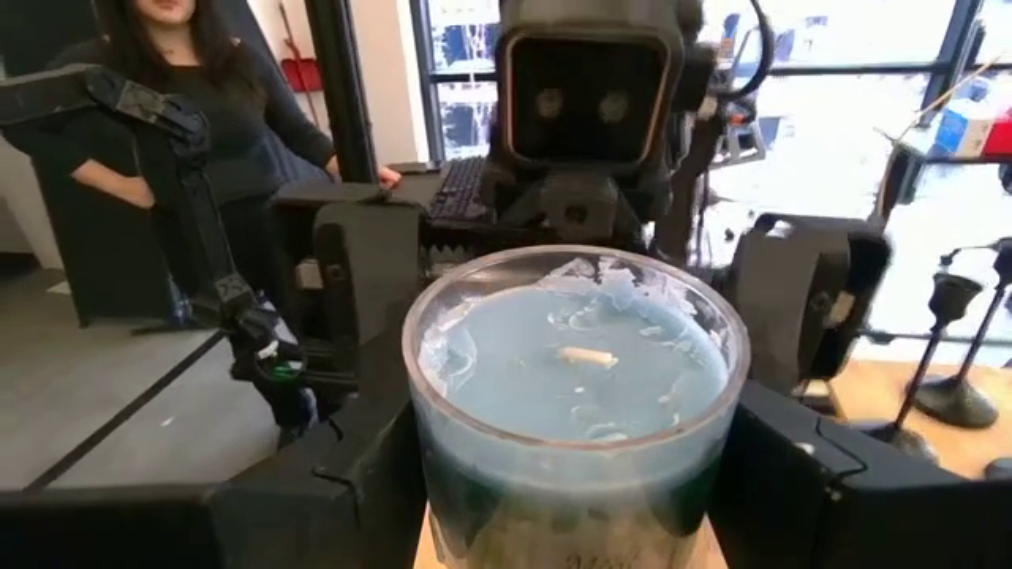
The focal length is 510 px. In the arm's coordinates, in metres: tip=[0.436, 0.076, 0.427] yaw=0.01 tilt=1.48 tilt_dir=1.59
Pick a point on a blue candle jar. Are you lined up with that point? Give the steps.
Blue candle jar: pixel (577, 348)
Going straight down, the gripper lands at: (565, 372)
Gap right in the picture ≈ 0.001 m
Gap up in the picture ≈ -0.021 m (measured in the arm's xy plane; from this camera angle, the point appears above the landing spot)
Picture right, in the arm's axes = (cos(yaw), sin(yaw)) = (cos(0.01), sin(0.01)) = (1.000, 0.010)
Picture up, in the arm's axes = (-sin(yaw), cos(yaw)) = (-0.010, 1.000)
Move = gap right × picture right + gap up × picture up = 0.001 × (1.000, 0.010) + (-0.021) × (-0.010, 1.000) = (0.001, -0.021) m
Goal = tip + move = (0.436, 0.076) + (0.001, -0.021) = (0.437, 0.055) m
Distance to move = √(0.001² + (-0.021)²) = 0.021 m
Lined up (within 0.02 m)? 0.021 ≥ 0.02, so no
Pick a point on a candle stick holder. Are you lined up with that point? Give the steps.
Candle stick holder: pixel (957, 290)
Going straight down, the gripper lands at: (565, 372)
Gap right in the picture ≈ 0.299 m
Gap up in the picture ≈ 0.237 m
Picture right, in the arm's axes = (cos(yaw), sin(yaw)) = (cos(0.01), sin(0.01)) = (1.000, 0.010)
Picture up, in the arm's axes = (-sin(yaw), cos(yaw)) = (-0.010, 1.000)
Move = gap right × picture right + gap up × picture up = 0.299 × (1.000, 0.010) + 0.237 × (-0.010, 1.000) = (0.297, 0.240) m
Goal = tip + move = (0.436, 0.076) + (0.297, 0.240) = (0.733, 0.316) m
Distance to move = √(0.297² + 0.240²) = 0.382 m
Lined up (within 0.02 m)? 0.382 ≥ 0.02, so no
